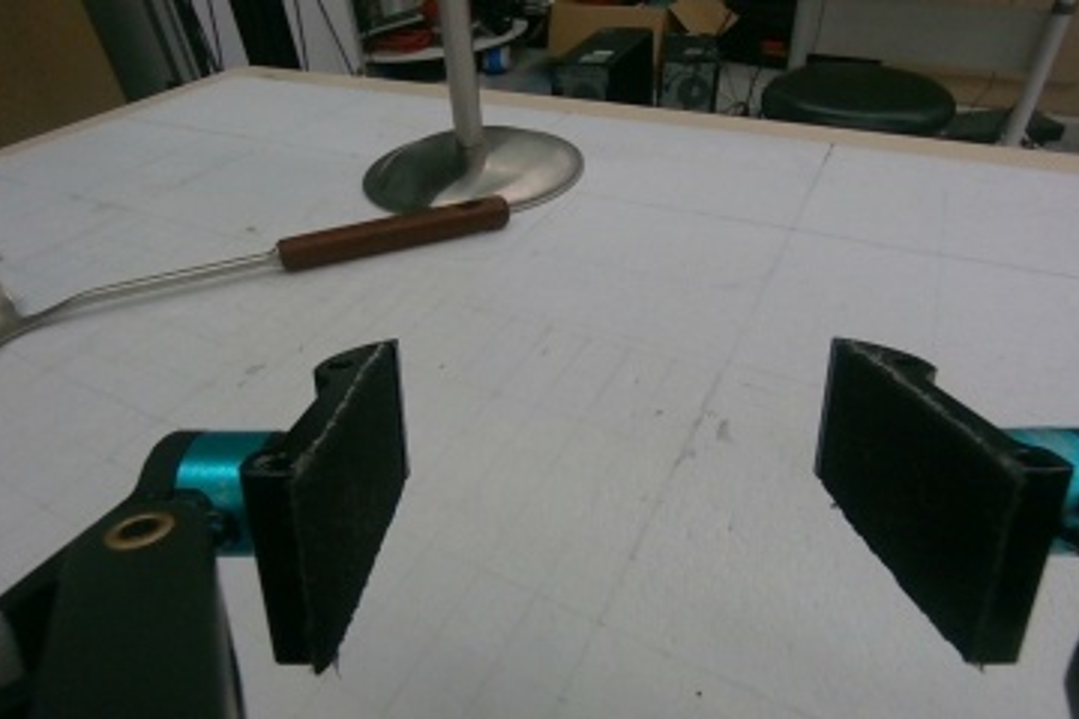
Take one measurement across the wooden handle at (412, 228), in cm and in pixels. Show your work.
Real span ≈ 12.5 cm
Edge pixels: (278, 257), (507, 209)
Span in the image = √((507 - 278)² + (257 - 209)²) = 234 px
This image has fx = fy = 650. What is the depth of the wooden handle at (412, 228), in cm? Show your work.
Distance = focal length × real span / span in the image = 650 × 12.5 / 234 = 34.7 cm
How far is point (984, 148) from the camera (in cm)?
42.0
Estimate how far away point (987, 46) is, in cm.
160.8
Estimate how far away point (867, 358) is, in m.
0.093
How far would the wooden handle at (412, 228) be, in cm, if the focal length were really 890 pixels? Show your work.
Distance = focal length × real span / span in the image = 890 × 12.5 / 234 = 47.5 cm
